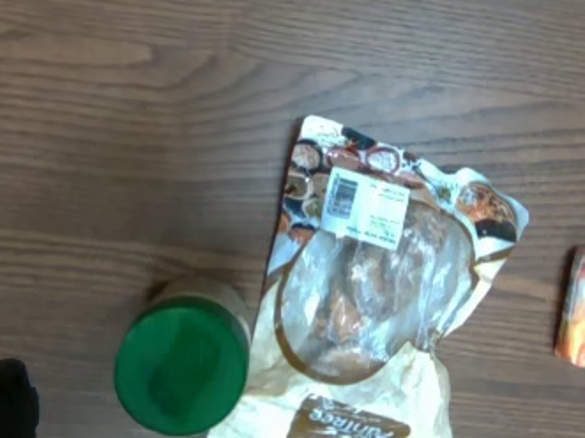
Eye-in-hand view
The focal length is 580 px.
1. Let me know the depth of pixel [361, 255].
34.6 cm
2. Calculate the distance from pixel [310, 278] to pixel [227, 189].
7.7 cm
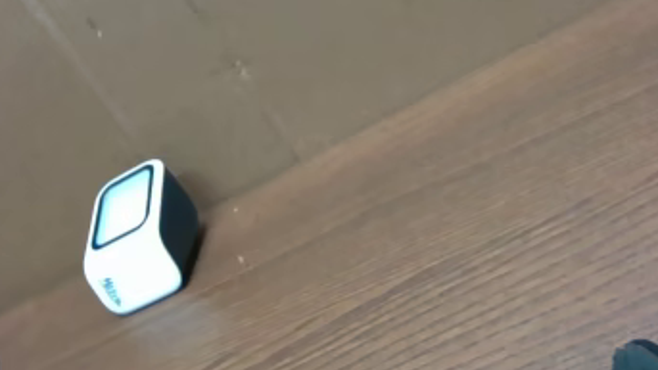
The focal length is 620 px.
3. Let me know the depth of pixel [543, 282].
34.9 cm
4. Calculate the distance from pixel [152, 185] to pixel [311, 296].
22.7 cm
